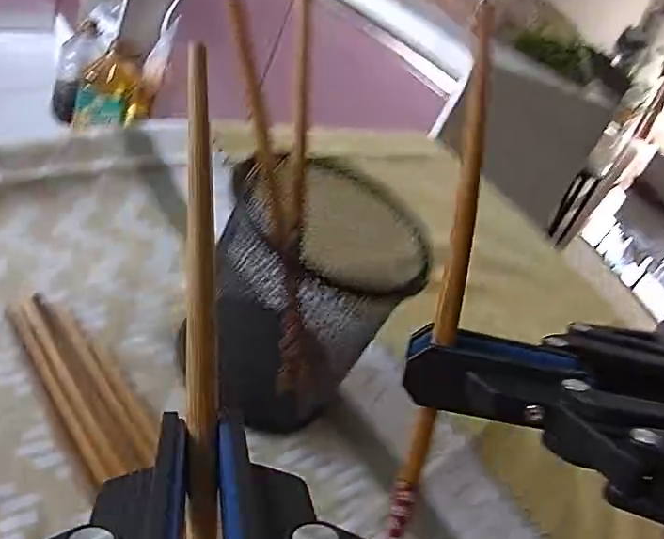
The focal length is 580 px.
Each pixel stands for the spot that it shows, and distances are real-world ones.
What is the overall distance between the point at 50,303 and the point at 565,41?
1.174m

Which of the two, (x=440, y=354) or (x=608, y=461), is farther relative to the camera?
(x=440, y=354)

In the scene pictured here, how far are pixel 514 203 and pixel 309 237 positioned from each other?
0.972m

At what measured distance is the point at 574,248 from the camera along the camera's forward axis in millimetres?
3848

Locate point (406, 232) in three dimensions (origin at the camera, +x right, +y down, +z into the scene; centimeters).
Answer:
(3.4, -1.6, 25.7)

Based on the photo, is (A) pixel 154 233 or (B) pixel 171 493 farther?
(A) pixel 154 233

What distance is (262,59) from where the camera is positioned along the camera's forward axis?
1120 mm

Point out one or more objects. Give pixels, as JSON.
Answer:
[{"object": "chopstick", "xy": [198, 272]}]

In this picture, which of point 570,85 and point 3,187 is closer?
point 3,187

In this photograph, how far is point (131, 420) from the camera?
22.6cm

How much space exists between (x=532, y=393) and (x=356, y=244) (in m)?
0.131

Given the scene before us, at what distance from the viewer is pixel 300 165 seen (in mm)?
249

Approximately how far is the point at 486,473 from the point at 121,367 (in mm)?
200

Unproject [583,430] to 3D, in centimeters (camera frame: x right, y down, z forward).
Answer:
(6.7, 4.0, 13.6)

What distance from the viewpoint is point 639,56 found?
556.5 cm

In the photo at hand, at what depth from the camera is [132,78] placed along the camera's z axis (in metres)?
1.535

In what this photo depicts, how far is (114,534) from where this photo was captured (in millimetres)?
75

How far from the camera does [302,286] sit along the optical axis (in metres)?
0.205
